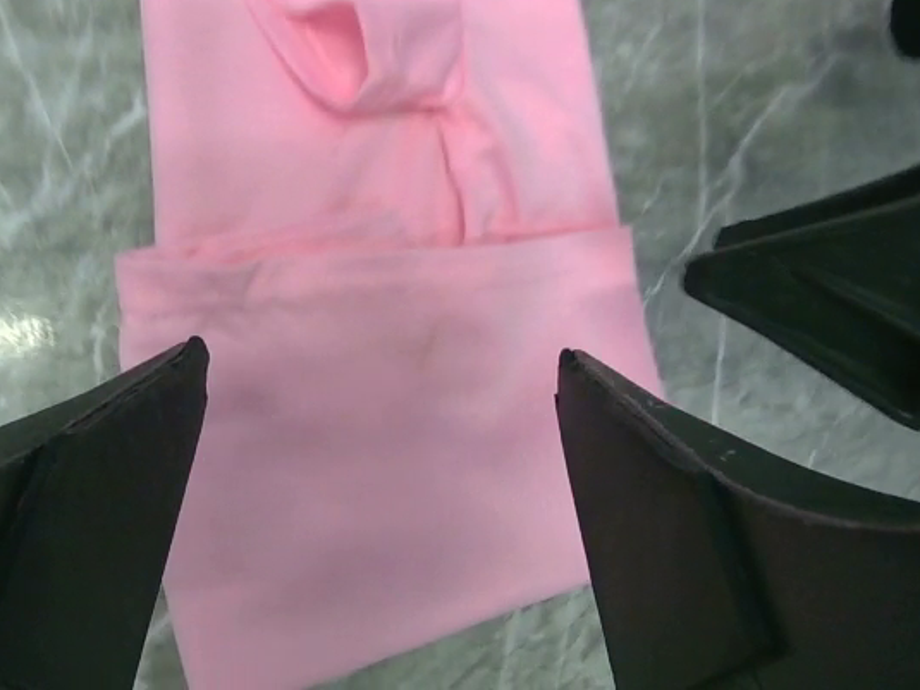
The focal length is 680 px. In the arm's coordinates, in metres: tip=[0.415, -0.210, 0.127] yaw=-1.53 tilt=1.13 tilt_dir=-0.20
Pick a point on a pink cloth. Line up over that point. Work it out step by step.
Pink cloth: at (392, 238)
Going straight down, the gripper lands at: (253, 379)
Gap right in the picture ≈ 0.055 m
Gap up in the picture ≈ 0.061 m
Picture right, in the arm's axes = (cos(yaw), sin(yaw)) = (cos(-1.53), sin(-1.53)) = (0.041, -0.999)
Picture up, in the arm's axes = (-sin(yaw), cos(yaw)) = (0.999, 0.041)
Move = gap right · picture right + gap up · picture up = 0.055 · (0.041, -0.999) + 0.061 · (0.999, 0.041) = (0.063, -0.052) m
New position = tip + move = (0.415, -0.210) + (0.063, -0.052) = (0.478, -0.262) m
Distance to move = √(0.063² + (-0.052)²) = 0.082 m
Lined up before the move (within 0.02 m)? 0.082 ≥ 0.02, so no
